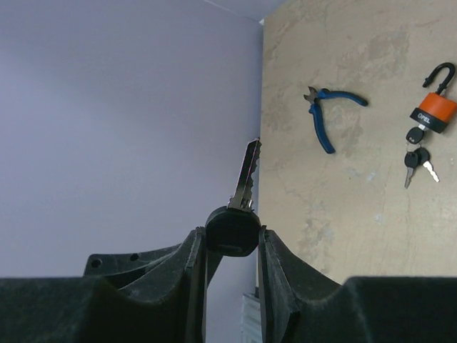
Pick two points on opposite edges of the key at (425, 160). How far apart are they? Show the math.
True size ≈ 4.8 cm
Endpoints: (419, 147), (433, 178)
Size in pixels = √((433 - 419)² + (178 - 147)²) = 34 px
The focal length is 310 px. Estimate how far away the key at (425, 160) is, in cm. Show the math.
Depth = focal length × true size / size in pixels = 310 × 4.8 / 34 = 43.8 cm
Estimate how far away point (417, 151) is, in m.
0.441
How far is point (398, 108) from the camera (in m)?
0.479
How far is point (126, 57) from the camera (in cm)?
67.5
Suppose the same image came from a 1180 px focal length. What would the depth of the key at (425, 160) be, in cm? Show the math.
Depth = focal length × true size / size in pixels = 1180 × 4.8 / 34 = 166.6 cm
